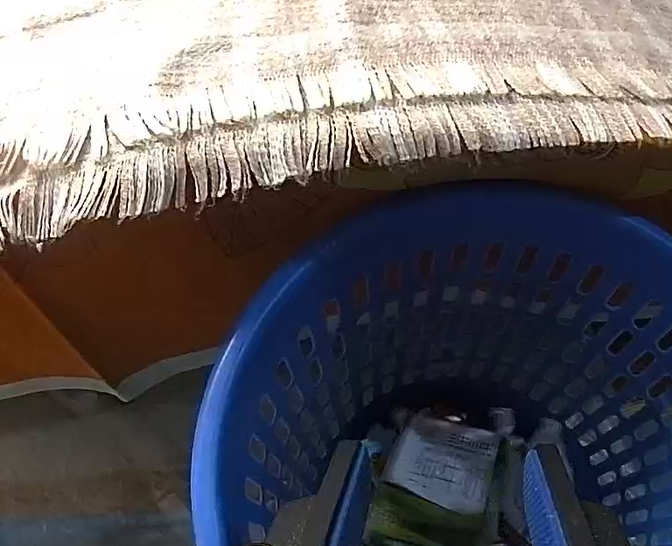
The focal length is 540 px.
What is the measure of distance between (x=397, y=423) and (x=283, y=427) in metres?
0.139

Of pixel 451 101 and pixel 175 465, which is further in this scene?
pixel 175 465

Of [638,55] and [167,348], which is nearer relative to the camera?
[638,55]

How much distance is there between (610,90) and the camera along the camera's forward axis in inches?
7.50

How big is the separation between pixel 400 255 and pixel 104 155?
0.133 m

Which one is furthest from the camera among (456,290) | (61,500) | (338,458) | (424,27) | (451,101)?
(61,500)

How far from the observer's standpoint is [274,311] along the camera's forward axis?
0.199m

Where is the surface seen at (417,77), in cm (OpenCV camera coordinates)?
(2.7, -7.2, 18.7)

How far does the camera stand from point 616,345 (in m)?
0.269

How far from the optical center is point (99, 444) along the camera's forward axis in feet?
1.348

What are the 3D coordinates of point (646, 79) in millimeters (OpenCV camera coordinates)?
(130, -89, 197)

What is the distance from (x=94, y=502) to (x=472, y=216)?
0.380m

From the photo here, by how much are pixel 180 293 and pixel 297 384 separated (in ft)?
0.226

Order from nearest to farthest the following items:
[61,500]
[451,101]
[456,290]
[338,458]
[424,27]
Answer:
[338,458]
[451,101]
[424,27]
[456,290]
[61,500]

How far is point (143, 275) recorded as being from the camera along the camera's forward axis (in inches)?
8.68

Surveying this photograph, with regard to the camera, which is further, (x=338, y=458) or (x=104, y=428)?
(x=104, y=428)

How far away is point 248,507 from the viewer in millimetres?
192

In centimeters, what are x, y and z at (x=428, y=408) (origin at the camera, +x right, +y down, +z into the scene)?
(6.9, 10.3, 39.9)

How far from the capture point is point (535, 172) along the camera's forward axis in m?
0.200

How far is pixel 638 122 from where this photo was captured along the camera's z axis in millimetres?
185

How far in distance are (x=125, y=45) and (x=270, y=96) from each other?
79 millimetres

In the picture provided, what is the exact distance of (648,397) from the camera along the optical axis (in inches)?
10.32

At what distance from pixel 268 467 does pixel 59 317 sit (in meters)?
0.122
